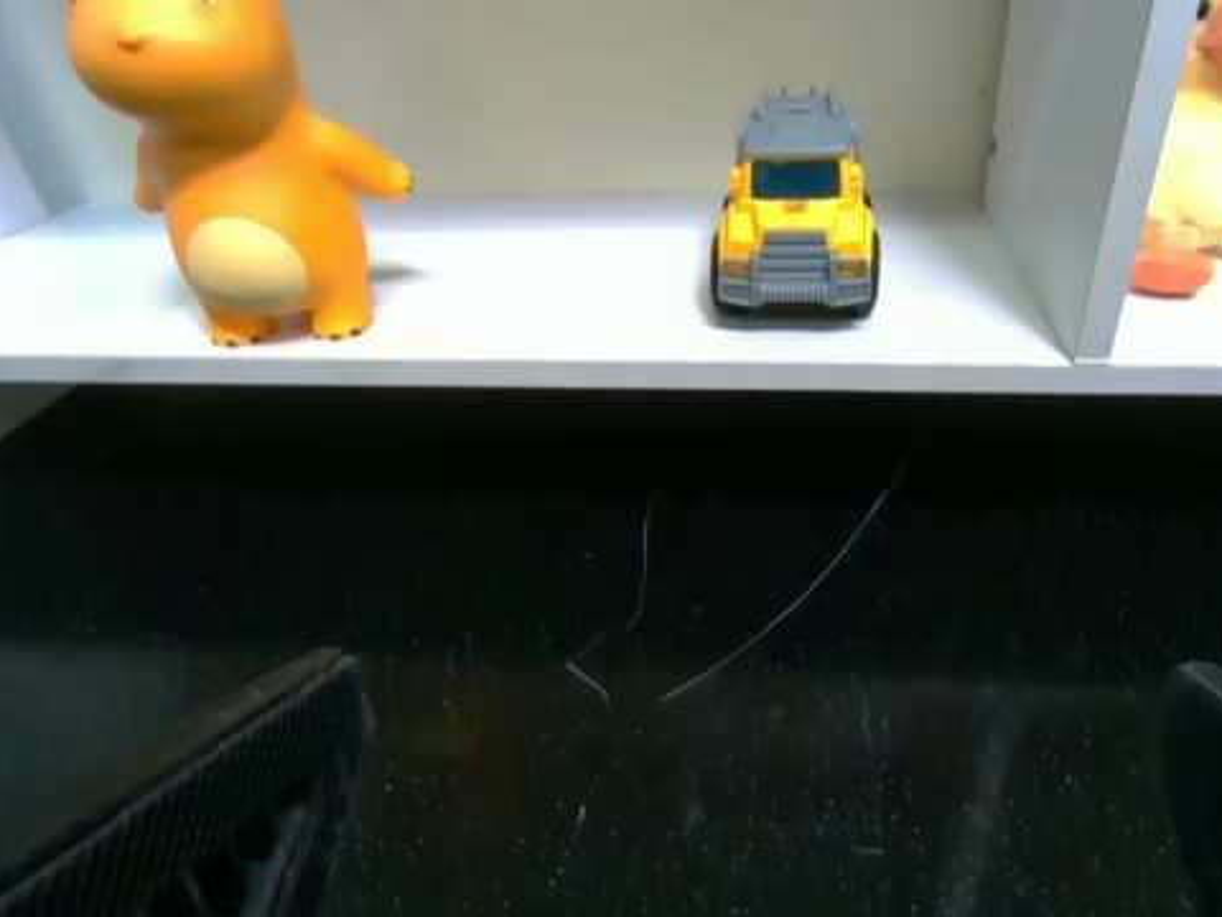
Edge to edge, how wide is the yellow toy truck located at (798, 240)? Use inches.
It measures about 2.2 inches.
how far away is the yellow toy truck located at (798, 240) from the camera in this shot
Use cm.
Roughly 29.3 centimetres from the viewpoint.
